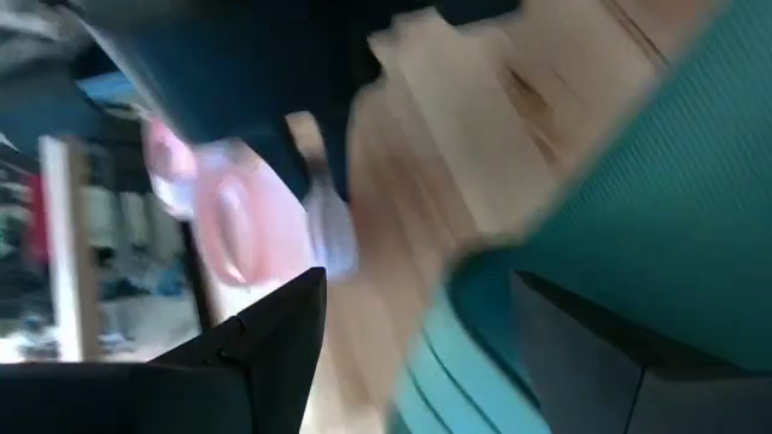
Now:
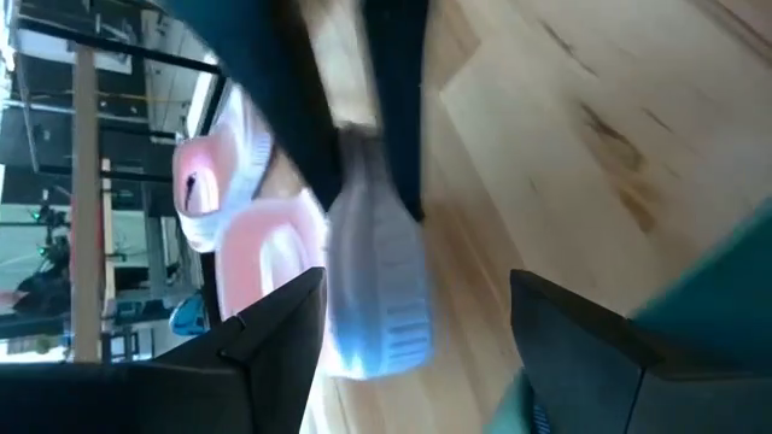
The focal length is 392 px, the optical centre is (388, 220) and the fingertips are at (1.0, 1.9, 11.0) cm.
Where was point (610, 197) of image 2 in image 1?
[525, 139]
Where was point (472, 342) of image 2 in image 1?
[413, 244]
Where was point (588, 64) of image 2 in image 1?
[508, 29]
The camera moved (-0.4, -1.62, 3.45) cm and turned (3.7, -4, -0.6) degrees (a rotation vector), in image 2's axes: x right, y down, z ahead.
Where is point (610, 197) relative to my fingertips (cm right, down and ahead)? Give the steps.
Same point in image 1: (525, 139)
Lens distortion: small
With the camera's turn undone = (525, 139) rotated by (-3.7, 4, 0.6) degrees = (556, 165)
Disparity in x = 556 - 610 = -54 px
Pixels from centre = 556 - 388 = 168 px
Depth = (focal length · move right - pixels from centre · move ahead) / disparity = (392 · (-0.4) - 168 · 3.45) / (-54) = (-156.8 - 579.6) / (-54) = -736.4 / (-54) = 13.6 cm
Right of the camera = (x - centre x) · depth / focal length = (610 - 388) · 13.6 / 392 = 7.7 cm
Down from the camera = (y - centre y) · depth / focal length = (197 - 220) · 13.6 / 392 = -0.8 cm
Offset = (right, down, depth) - fingertips = (7.7, -0.8, 13.6) - (1.0, 1.9, 11.0) = (6.7, -2.7, 2.6) cm
If I closed now, would that point be between the fingertips? no
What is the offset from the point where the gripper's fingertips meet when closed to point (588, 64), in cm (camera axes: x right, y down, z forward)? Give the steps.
Same point in image 1: (508, 29)
Lens distortion: small
With the camera's turn undone = (508, 29) rotated by (-3.7, 4, 0.6) degrees = (537, 57)
Disparity in x = 537 - 588 = -51 px
Pixels from centre = 537 - 388 = 149 px
Depth = (focal length · move right - pixels from centre · move ahead) / disparity = (392 · (-0.4) - 149 · 3.45) / (-51) = (-156.8 - 514.05) / (-51) = -670.85 / (-51) = 13.2 cm
Right of the camera = (x - centre x) · depth / focal length = (588 - 388) · 13.2 / 392 = 6.7 cm
Down from the camera = (y - centre y) · depth / focal length = (64 - 220) · 13.2 / 392 = -5.3 cm
Offset = (right, down, depth) - fingertips = (6.7, -5.3, 13.2) - (1.0, 1.9, 11.0) = (5.7, -7.2, 2.2) cm
If I closed now, would that point be between the fingertips? no
